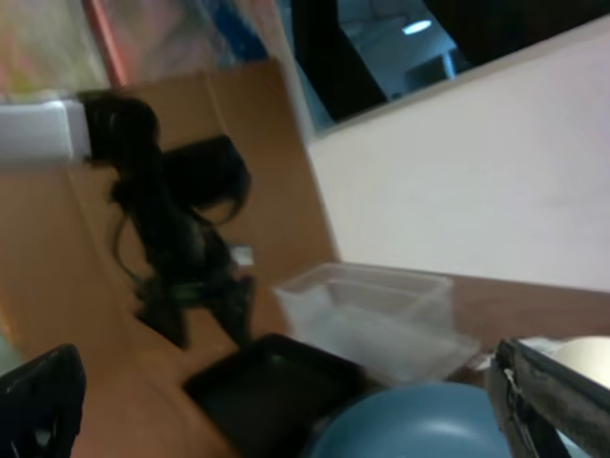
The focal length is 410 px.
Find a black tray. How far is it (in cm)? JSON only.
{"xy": [267, 392], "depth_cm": 61.6}
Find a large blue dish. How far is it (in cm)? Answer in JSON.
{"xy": [423, 420], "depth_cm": 43.6}
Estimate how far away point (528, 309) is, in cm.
62.0
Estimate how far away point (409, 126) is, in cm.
82.9
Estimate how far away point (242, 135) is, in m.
1.072
